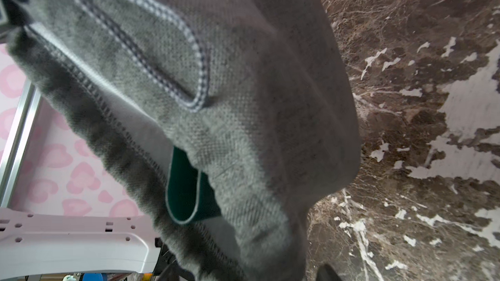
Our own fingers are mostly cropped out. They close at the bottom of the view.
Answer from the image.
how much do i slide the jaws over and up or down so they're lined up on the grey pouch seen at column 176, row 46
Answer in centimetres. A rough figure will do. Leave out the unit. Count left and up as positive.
[+2, +8]
